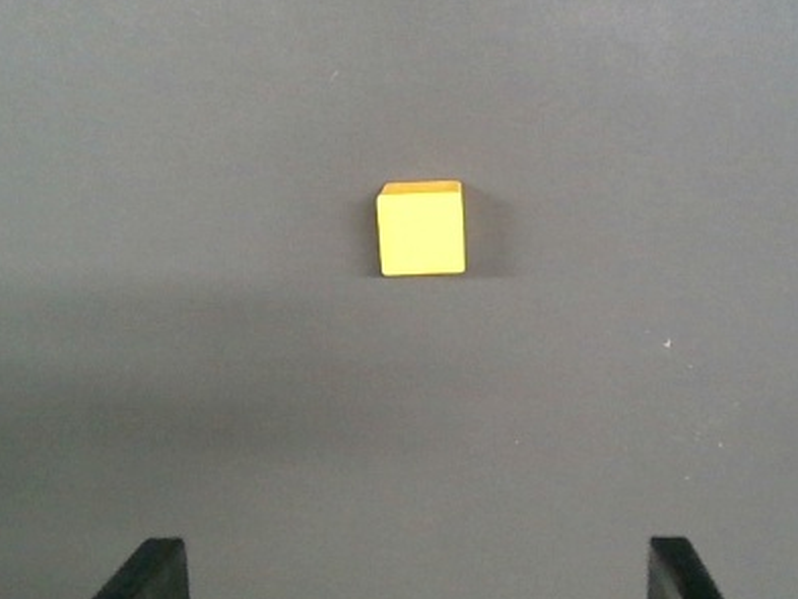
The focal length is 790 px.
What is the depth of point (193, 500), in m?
0.570
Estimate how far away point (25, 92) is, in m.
0.499
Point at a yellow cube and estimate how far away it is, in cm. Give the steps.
Pixel: (419, 214)
Edges: (418, 183), (423, 275)
Size in pixels = √((423 - 418)² + (275 - 183)²) = 92 px
Physical size ≈ 5.6 cm
Distance from the camera = focal length × physical size / size in pixels = 790 × 5.6 / 92 = 48.1 cm
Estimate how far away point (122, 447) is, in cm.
56.0
